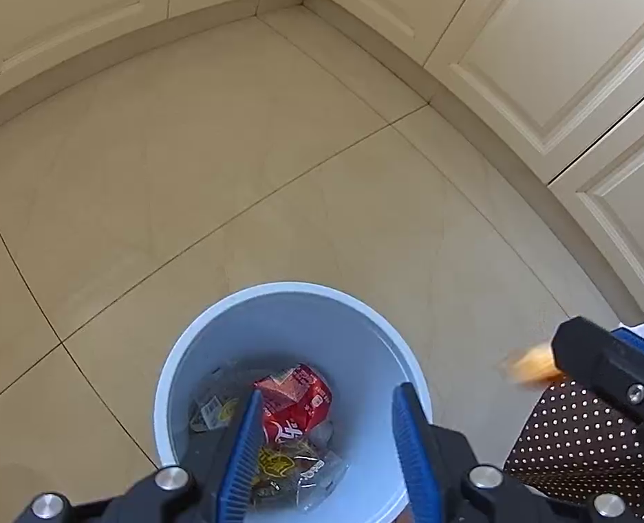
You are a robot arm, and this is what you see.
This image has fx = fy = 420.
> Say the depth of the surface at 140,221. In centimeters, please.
63.0 centimeters
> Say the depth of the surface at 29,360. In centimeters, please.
48.5 centimeters
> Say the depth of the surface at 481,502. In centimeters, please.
6.7 centimeters
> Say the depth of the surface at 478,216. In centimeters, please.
86.2 centimeters
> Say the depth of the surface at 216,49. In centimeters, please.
85.9 centimeters
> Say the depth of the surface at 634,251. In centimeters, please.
76.5 centimeters
